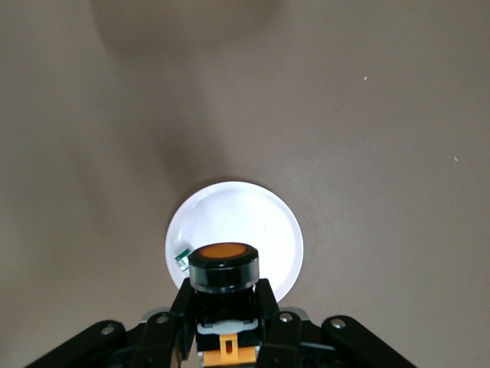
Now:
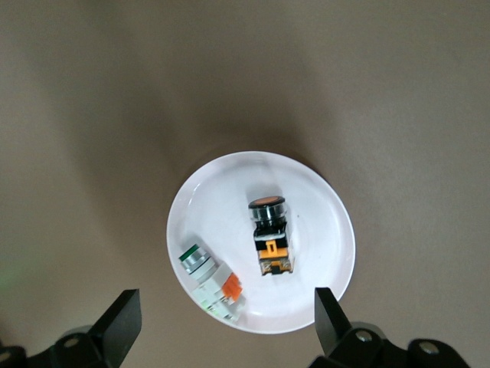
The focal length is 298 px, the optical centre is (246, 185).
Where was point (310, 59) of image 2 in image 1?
[279, 125]
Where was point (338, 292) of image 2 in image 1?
[290, 283]
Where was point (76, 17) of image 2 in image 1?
[106, 69]
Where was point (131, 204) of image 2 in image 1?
[133, 216]
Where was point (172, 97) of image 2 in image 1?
[179, 138]
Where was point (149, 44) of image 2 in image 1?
[165, 98]
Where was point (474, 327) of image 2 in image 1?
[372, 304]
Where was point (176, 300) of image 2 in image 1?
[163, 296]
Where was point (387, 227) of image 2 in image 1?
[323, 238]
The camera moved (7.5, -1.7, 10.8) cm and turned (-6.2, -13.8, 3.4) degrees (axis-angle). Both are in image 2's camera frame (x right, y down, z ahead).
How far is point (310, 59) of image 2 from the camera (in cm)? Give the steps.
Match in image 1: (279, 125)
Lens distortion: small
With the camera's turn undone = (279, 125) rotated by (6.2, 13.8, -3.4) degrees = (352, 82)
Parallax in x = 352 - 310 = 42 px
Pixels from centre = 352 - 246 = 106 px
Depth = (focal length · move right - pixels from centre · move ahead) / parallax = (298 · 7.5 - 106 · 10.8) / 42 = (2235 - 1144.8) / 42 = 1090.2 / 42 = 26.0 cm
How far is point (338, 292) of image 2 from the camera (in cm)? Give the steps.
Match in image 1: (290, 283)
Lens distortion: small
With the camera's turn undone = (290, 283) rotated by (6.2, 13.8, -3.4) degrees = (370, 249)
Parallax in y = 249 - 292 = -43 px
Pixels from centre = 249 - 185 = 64 px
Depth = (focal length · move down - pixels from centre · move ahead) / parallax = (298 · (-1.7) - 64 · 10.8) / (-43) = (-506.6 - 691.2) / (-43) = -1197.8 / (-43) = 27.9 cm
